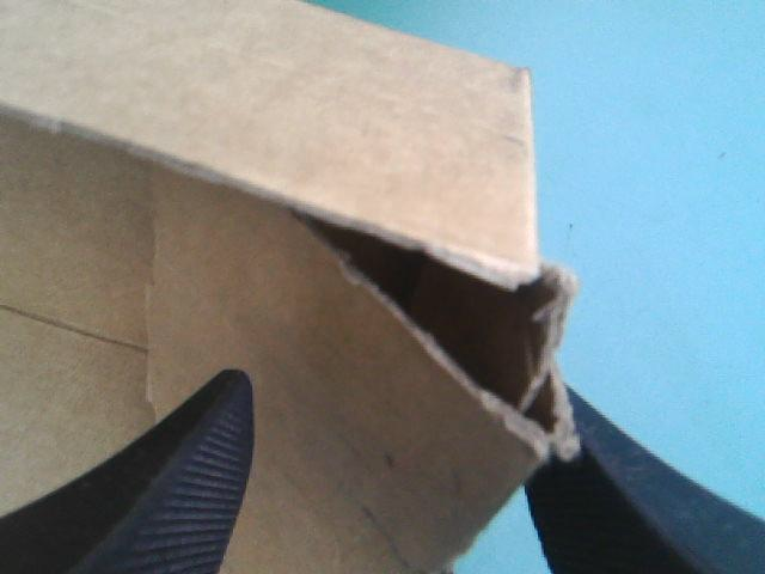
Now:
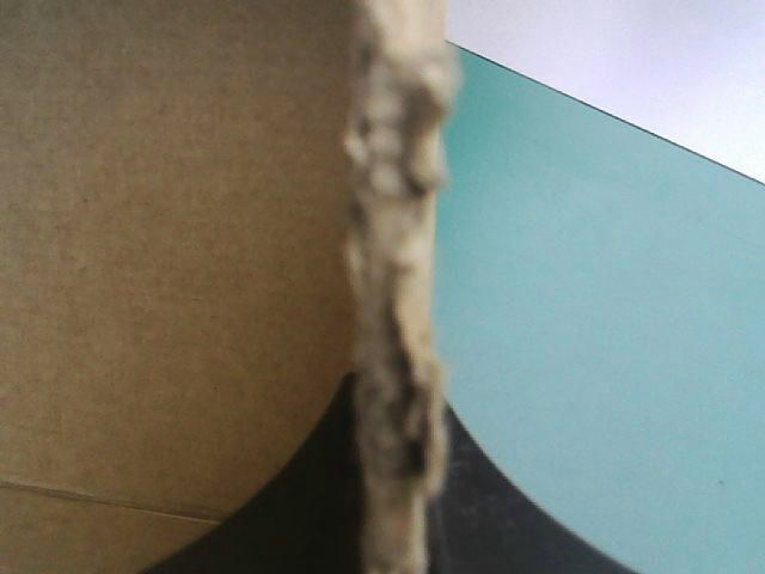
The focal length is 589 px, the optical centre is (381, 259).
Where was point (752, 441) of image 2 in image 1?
[607, 177]
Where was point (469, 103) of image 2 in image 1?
out of view
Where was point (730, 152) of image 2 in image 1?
out of view
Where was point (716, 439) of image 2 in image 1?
[565, 173]
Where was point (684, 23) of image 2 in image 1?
out of view
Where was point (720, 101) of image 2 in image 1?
out of view
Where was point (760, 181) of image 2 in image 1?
out of view
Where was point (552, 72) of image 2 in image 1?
out of view
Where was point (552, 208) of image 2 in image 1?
out of view
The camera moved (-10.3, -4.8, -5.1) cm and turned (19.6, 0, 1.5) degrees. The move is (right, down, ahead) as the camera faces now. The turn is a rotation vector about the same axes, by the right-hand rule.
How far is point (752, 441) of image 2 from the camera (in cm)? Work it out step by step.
Same point in image 1: (607, 177)
Lens distortion: small
With the camera's turn undone = (607, 177) rotated by (-19.6, 0, -1.5) degrees = (610, 375)
Disparity in x = 610 - 752 = -142 px
Pixels from centre = 610 - 381 = 229 px
Depth = (focal length * move right - pixels from centre * move ahead) / disparity = (589 * (-10.3) - 229 * (-5.1)) / (-142) = (-6066.7 - (-1167.9)) / (-142) = -4898.8 / (-142) = 34.5 cm
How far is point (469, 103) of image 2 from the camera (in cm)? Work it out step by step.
Same point in image 1: out of view, so can't triangulate
Estimated depth: about 46.3 cm
